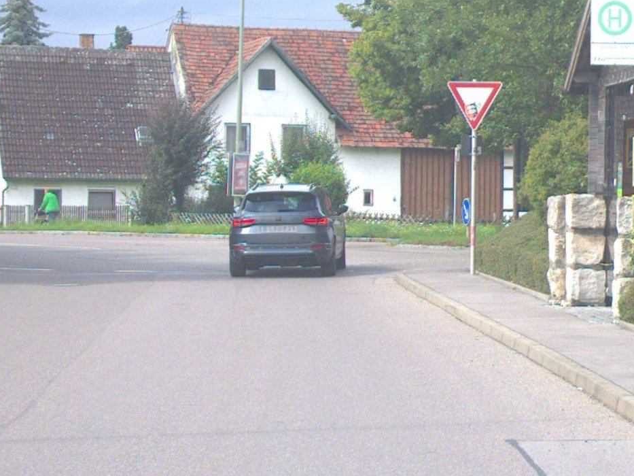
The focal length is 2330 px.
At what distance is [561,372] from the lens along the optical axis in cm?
1930

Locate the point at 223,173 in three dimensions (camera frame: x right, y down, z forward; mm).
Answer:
(-3010, -2087, 75691)

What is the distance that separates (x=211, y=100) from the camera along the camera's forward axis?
76.9 meters

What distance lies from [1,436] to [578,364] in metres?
5.71

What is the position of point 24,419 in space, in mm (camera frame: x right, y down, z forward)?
(-1926, 1193, 15434)

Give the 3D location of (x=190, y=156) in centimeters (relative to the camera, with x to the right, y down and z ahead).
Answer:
(-409, -262, 7560)

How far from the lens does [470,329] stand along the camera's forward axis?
2525cm

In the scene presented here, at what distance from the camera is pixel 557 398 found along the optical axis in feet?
56.0

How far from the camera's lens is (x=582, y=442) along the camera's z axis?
1418cm

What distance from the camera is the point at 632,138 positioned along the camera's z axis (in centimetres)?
2731

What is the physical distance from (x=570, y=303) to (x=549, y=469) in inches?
607

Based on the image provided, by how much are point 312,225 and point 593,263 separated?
12.5m

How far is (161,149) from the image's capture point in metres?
77.0

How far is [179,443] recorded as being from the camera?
14147 mm

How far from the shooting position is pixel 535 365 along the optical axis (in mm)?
20027
